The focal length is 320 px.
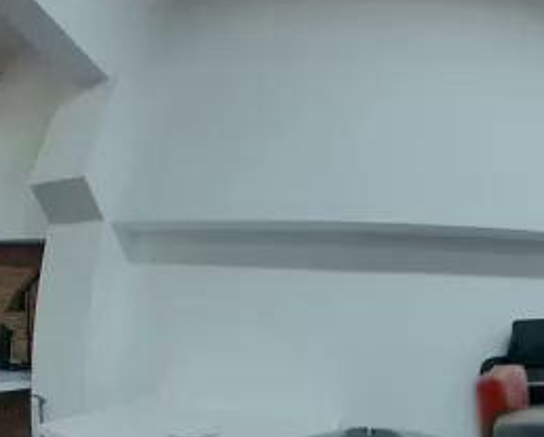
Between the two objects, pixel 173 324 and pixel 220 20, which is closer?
pixel 173 324

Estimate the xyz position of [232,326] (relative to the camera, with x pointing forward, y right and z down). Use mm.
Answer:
(1254, -168, 421)

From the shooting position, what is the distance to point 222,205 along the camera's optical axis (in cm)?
125.7

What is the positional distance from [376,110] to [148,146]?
99.7 cm

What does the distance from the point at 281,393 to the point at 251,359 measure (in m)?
0.174

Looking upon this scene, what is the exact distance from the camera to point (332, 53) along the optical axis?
1.363 metres

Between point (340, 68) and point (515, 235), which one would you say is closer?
point (515, 235)

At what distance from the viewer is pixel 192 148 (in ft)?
4.587

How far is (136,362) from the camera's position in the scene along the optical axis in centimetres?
134.7

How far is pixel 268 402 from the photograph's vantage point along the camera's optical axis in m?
1.111

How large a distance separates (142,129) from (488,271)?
163.5 cm

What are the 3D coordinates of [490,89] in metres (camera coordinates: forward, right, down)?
(1.088, 0.853, -0.577)

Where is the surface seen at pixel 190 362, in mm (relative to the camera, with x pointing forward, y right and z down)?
(1263, -357, 572)

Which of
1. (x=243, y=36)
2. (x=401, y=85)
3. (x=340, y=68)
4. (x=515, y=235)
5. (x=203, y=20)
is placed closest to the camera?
(x=515, y=235)

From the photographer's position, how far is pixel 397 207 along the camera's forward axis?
1043mm

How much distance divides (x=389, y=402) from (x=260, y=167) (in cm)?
100.9

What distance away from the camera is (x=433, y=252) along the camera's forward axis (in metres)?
1.098

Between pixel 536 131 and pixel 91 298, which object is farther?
pixel 91 298

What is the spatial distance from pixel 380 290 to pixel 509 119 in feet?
2.851

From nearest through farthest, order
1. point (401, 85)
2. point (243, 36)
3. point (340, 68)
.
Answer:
point (401, 85) → point (340, 68) → point (243, 36)

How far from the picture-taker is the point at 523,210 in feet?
2.932

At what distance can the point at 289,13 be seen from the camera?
1539 millimetres

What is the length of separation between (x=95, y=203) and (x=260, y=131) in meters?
0.747
